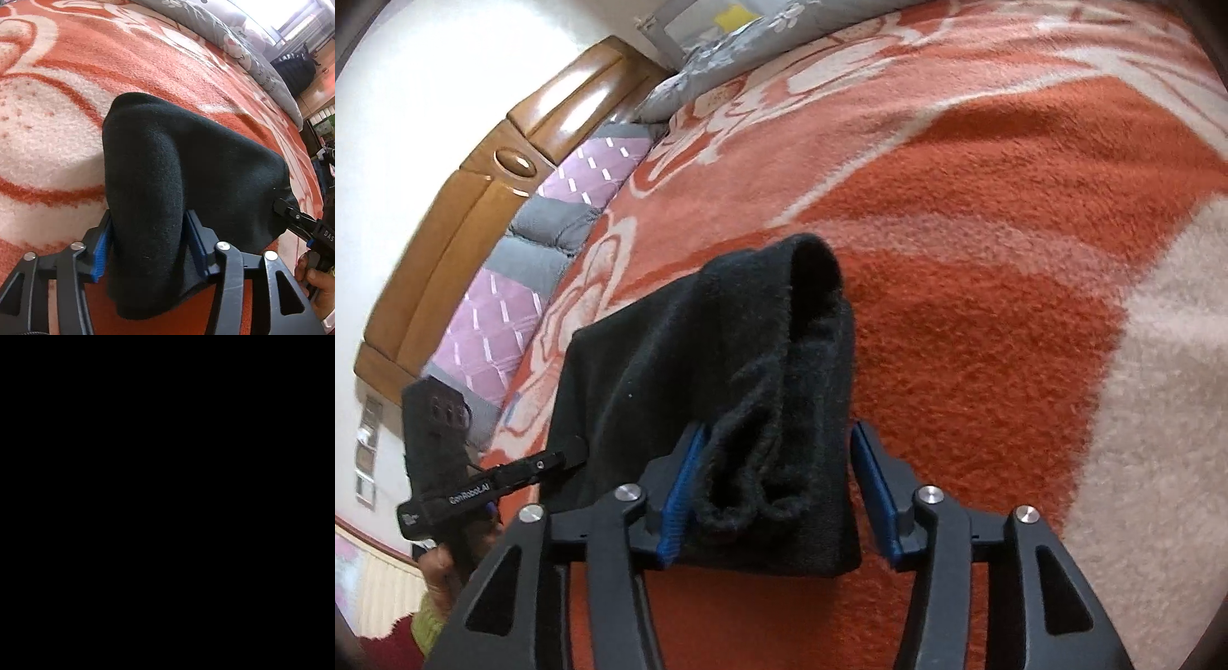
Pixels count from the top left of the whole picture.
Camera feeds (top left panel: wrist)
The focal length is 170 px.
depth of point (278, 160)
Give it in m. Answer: The camera is separated from point (278, 160) by 0.186 m.
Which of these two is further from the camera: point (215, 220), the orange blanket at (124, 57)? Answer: Seen from the camera, of point (215, 220) and the orange blanket at (124, 57) the further one is the orange blanket at (124, 57).
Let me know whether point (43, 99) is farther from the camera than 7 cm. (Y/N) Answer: Y
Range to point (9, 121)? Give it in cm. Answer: Seen from the camera, point (9, 121) lies at a depth of 11.2 cm.
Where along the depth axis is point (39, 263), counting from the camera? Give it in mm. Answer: The distance from the camera to point (39, 263) is 55 mm.
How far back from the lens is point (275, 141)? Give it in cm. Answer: In camera coordinates, point (275, 141) has a depth of 45.8 cm.
